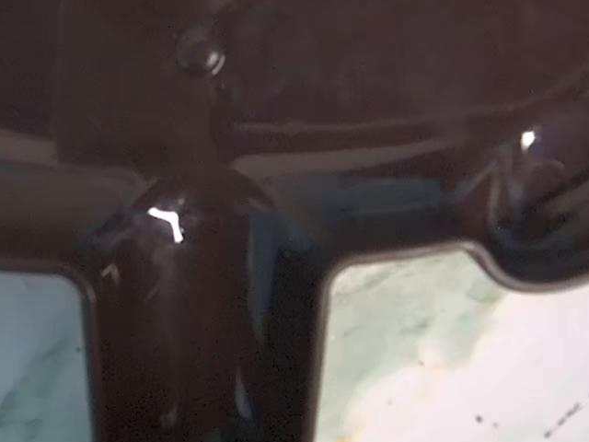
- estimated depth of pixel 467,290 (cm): 12
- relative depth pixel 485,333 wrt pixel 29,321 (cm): 3
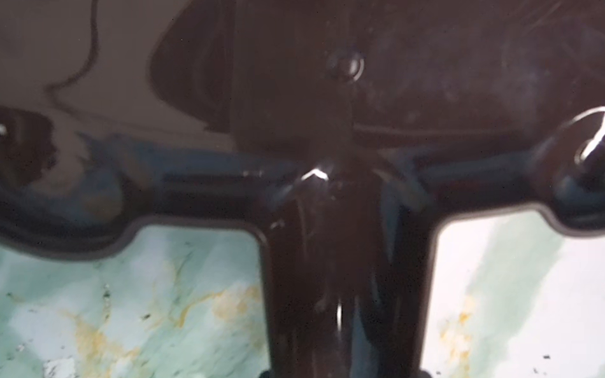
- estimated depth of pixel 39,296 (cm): 12
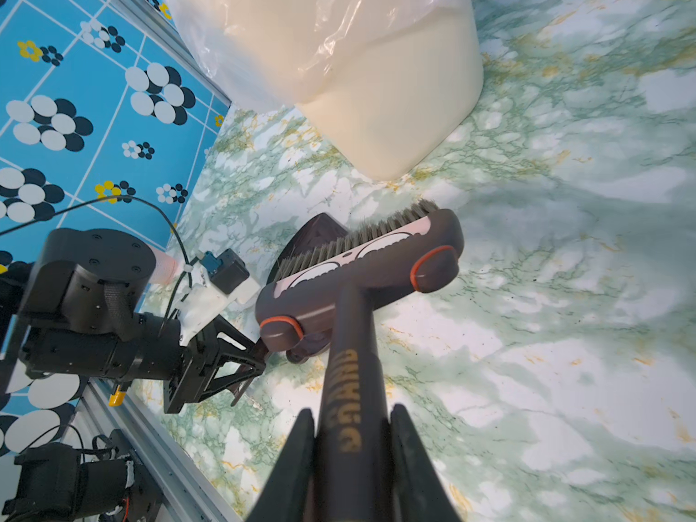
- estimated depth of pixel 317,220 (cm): 40
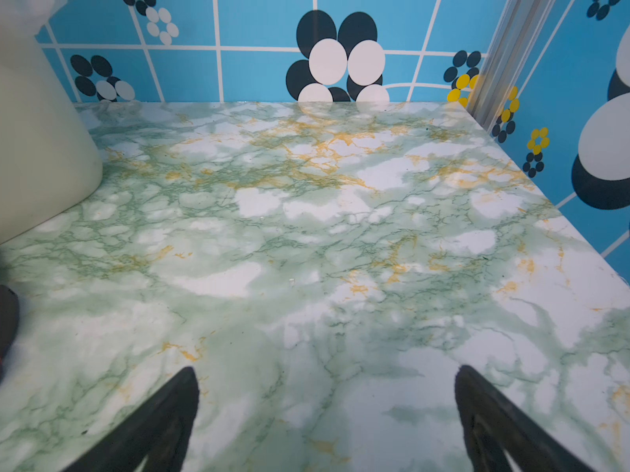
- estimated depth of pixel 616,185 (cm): 26
